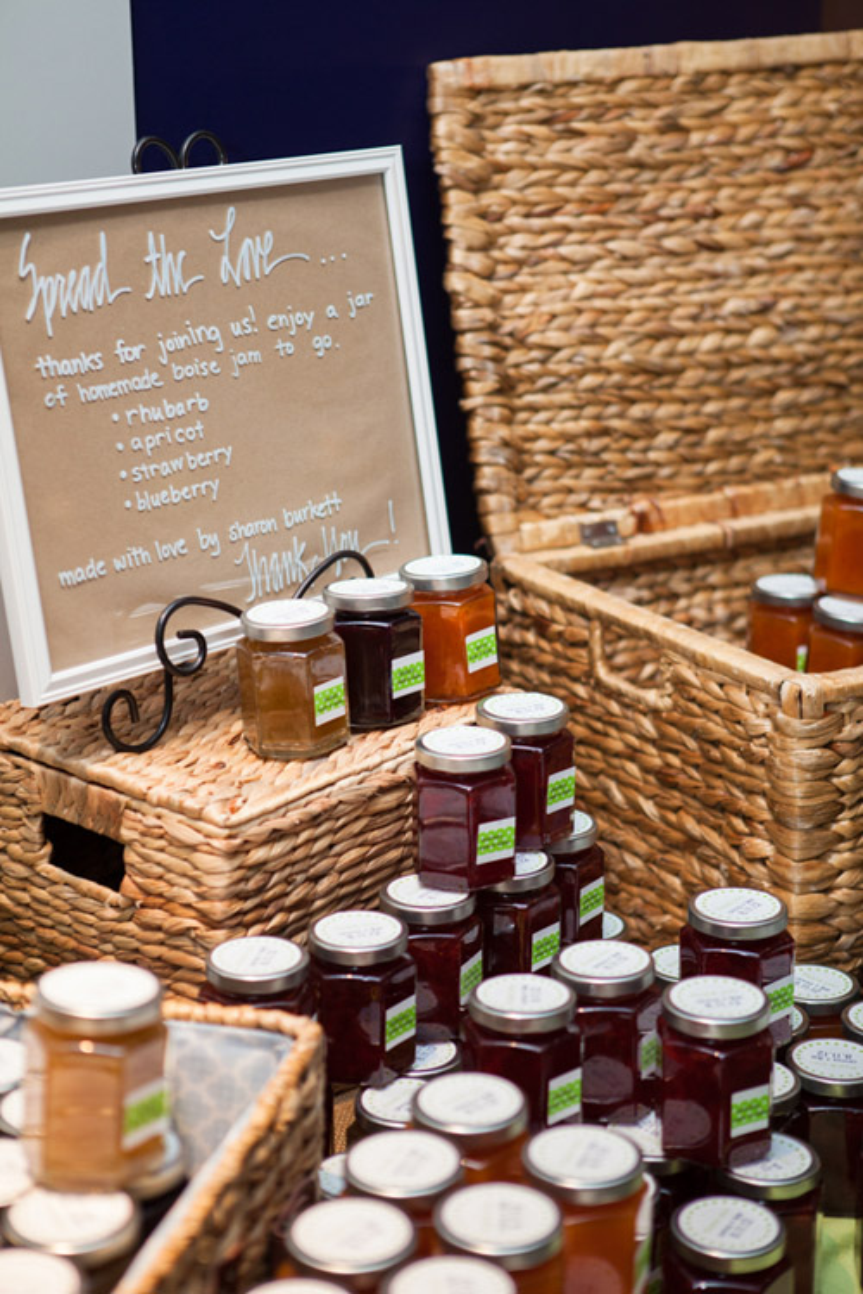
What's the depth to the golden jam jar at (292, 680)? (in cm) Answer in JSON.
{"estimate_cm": 130.6}
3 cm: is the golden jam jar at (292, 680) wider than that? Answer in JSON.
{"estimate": true}
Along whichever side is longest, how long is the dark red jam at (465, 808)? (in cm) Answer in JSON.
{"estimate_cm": 9.2}
